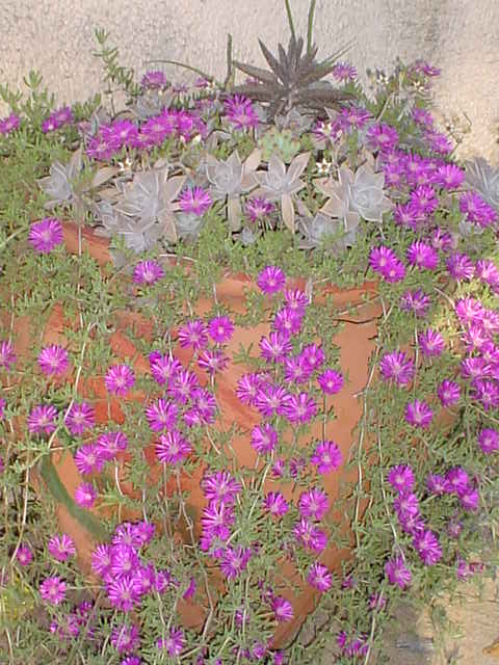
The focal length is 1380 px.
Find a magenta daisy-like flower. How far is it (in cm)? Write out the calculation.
Location: (220, 487)
Edges: (201, 481), (239, 493)
Size in the image = √((239 − 201)² + (493 − 481)²) = 40 px
Physical size ≈ 4.4 cm
Depth = focal length × physical size ÷ size in the image = 1380 × 4.4 ÷ 40 = 151.8 cm
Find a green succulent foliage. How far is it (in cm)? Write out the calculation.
Location: (279, 144)
Edges: (258, 141), (299, 148)
Size in the image = √((299 − 258)² + (148 − 141)²) = 42 px
Physical size ≈ 4.9 cm
Depth = focal length × physical size ÷ size in the image = 1380 × 4.9 ÷ 42 = 161.0 cm
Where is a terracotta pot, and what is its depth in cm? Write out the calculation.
Location: (230, 405)
Edges: (18, 340), (348, 449)
Size in the image = √((348 − 18)² + (449 − 340)²) = 348 px
Physical size ≈ 39.5 cm
Depth = focal length × physical size ÷ size in the image = 1380 × 39.5 ÷ 348 = 156.6 cm
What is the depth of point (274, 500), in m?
1.53
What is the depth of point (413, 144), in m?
1.84
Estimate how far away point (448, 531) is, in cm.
164.6
